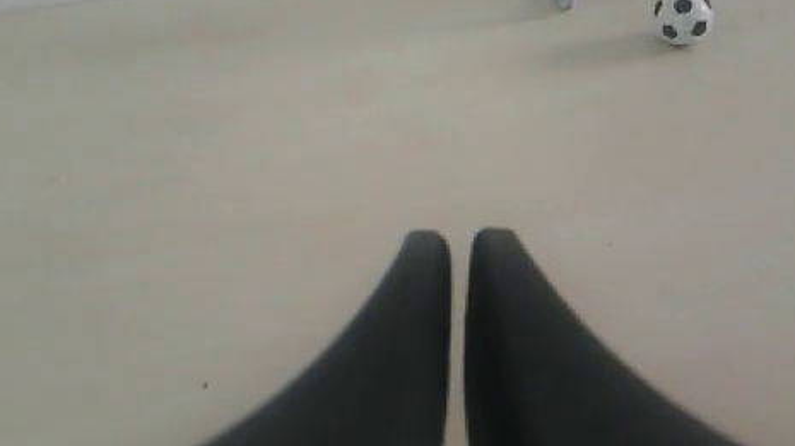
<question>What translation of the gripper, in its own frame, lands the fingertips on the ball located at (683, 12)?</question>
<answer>Right: 5.3 in / down: 2.2 in / forward: 16.1 in</answer>
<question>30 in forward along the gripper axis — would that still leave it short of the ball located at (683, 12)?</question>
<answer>No</answer>
